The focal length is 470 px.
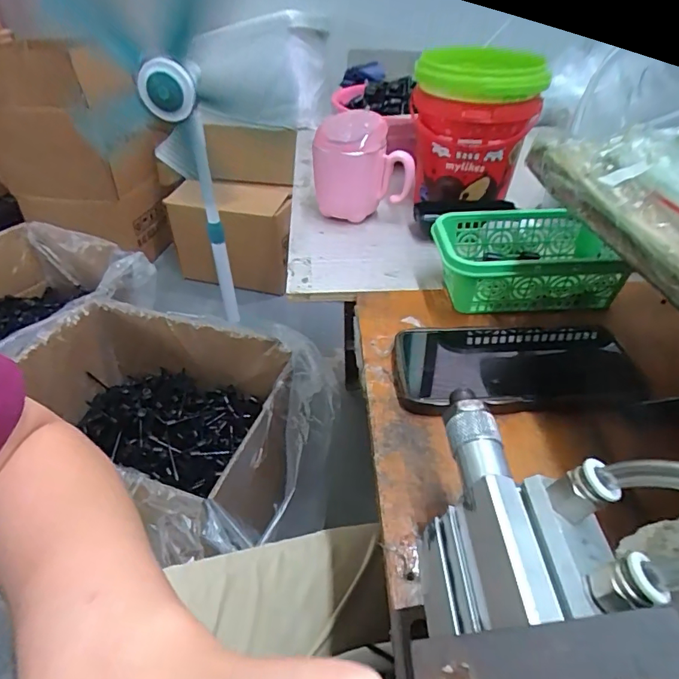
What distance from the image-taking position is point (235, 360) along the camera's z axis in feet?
2.767

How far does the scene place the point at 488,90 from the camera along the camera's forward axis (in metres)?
0.446

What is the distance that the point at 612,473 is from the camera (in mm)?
155

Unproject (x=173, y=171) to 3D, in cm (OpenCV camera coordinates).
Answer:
(-70.6, -71.4, 200.1)

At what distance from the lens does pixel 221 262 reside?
49.86 inches

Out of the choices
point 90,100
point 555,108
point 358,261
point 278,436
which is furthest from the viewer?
point 90,100

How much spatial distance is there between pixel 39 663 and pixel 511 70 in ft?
1.709

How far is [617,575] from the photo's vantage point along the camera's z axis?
5.44 inches

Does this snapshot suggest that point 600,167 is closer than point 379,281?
Yes

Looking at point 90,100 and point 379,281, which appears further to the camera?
point 90,100

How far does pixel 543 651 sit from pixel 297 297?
0.356 meters

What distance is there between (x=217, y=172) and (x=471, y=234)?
1.359m

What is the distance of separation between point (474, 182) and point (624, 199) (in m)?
0.273

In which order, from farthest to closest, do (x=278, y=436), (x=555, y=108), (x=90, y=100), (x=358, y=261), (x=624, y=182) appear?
(x=90, y=100), (x=555, y=108), (x=278, y=436), (x=358, y=261), (x=624, y=182)

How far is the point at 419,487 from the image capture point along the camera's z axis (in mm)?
276

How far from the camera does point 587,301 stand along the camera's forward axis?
0.396 meters

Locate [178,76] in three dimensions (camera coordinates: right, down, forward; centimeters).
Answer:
(-29.3, -47.8, 85.7)

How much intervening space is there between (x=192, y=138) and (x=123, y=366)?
48.7 cm

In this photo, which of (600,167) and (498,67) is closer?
(600,167)

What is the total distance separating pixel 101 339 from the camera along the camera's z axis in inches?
36.60

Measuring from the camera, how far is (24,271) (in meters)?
1.197

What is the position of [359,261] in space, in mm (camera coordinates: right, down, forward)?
(20, -80, 479)

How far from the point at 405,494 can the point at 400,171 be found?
0.468 metres
